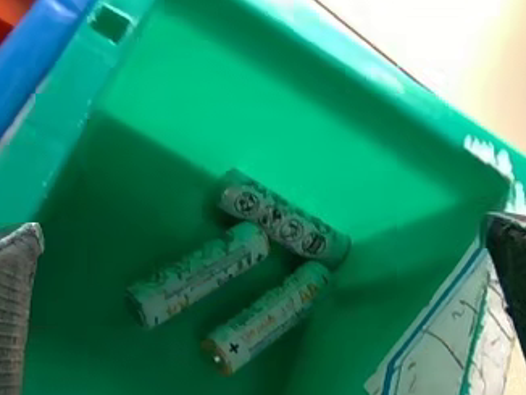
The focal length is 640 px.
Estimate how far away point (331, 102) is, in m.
0.171
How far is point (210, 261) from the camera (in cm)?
20.7
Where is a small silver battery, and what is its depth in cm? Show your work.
Location: (242, 337)
Edges: (259, 300), (284, 332)
Span in pixels = sqrt((284 - 259)^2 + (332 - 300)^2) = 41 px
Actual span ≈ 1.3 cm
Distance = focal length * actual span / span in pixels = 640 * 1.3 / 41 = 20.3 cm
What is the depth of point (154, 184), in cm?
21.7
